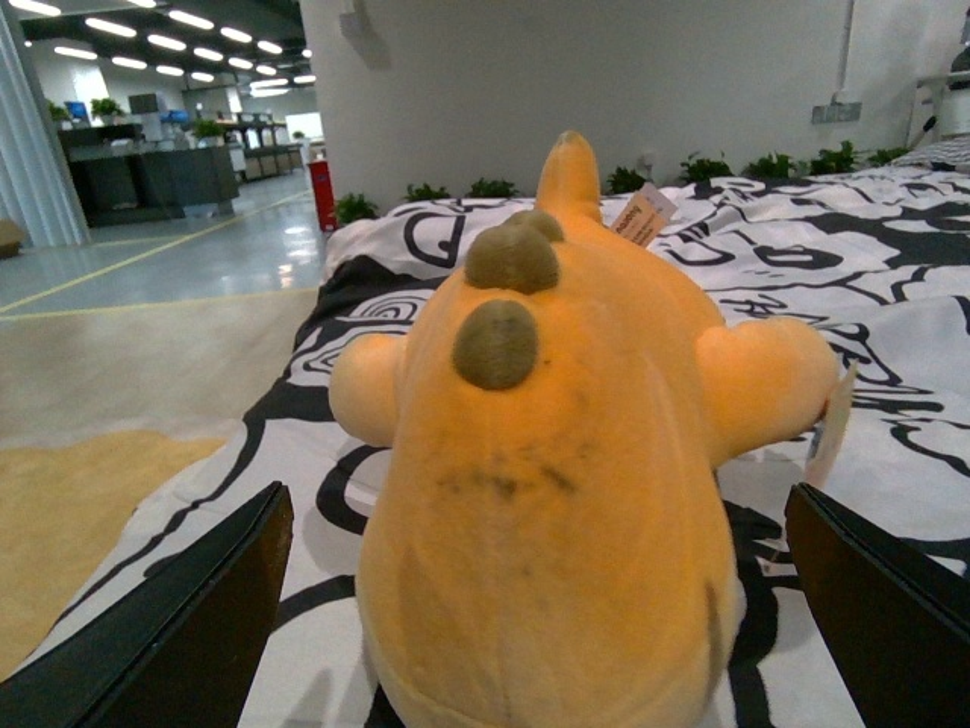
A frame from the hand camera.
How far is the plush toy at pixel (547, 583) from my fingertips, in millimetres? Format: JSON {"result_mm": 21}
